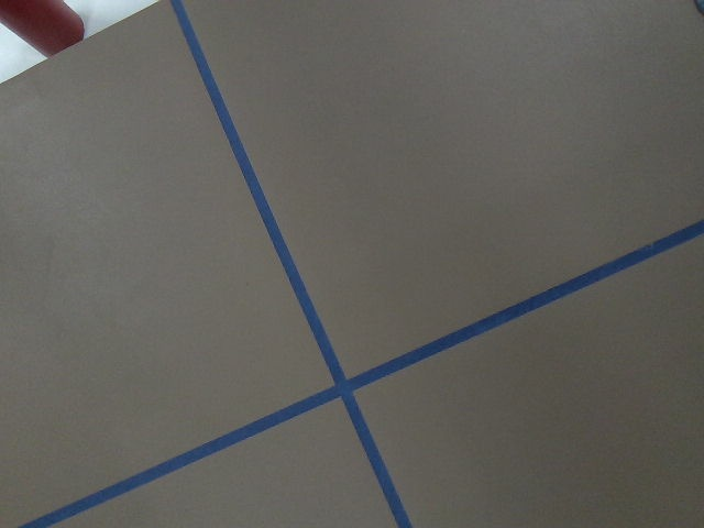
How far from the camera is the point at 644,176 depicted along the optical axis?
40.5 centimetres

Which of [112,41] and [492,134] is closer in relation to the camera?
[492,134]

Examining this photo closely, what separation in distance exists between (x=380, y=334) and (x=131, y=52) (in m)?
0.349

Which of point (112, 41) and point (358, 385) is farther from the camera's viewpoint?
point (112, 41)

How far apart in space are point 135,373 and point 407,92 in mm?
333

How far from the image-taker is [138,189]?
0.456 meters

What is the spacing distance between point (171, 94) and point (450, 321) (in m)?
0.321

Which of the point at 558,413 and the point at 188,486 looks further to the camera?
the point at 188,486

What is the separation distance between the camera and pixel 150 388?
0.431 meters

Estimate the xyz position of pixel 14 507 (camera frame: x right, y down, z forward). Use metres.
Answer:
(-0.287, 0.205, 0.432)

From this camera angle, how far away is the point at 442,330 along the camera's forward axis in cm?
40.8

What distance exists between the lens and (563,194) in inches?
16.18

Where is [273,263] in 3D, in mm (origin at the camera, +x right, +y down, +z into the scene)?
(-67, -3, 432)

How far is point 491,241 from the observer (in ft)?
1.355

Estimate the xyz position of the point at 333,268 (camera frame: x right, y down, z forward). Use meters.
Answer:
(-0.016, 0.002, 0.425)

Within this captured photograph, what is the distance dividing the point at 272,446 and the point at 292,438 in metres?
0.017

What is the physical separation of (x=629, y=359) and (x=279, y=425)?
27.7cm

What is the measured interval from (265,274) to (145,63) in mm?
232

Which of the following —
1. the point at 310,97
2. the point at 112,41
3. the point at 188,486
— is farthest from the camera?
the point at 112,41

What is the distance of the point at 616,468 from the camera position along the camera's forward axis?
0.380 meters

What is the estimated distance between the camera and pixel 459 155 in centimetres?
42.6

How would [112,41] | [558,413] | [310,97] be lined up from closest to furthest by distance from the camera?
[558,413] → [310,97] → [112,41]

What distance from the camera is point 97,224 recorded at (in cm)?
45.7
